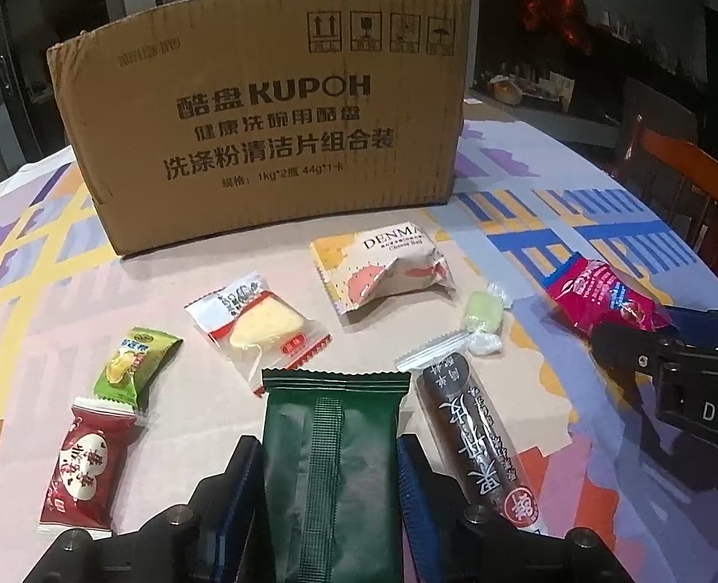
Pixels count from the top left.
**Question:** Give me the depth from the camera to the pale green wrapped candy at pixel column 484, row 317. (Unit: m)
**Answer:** 0.170 meters

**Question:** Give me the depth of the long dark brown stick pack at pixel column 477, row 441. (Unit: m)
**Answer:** 0.118 meters

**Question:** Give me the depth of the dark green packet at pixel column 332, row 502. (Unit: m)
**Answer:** 0.099 meters

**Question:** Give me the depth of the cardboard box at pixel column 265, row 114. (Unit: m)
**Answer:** 0.185 meters

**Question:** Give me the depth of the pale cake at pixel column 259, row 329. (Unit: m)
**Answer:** 0.162 meters

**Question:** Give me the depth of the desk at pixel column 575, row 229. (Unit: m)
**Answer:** 0.259 meters

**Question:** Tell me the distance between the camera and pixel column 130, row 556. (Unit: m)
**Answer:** 0.053 meters

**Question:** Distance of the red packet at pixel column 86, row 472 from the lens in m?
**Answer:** 0.099 meters

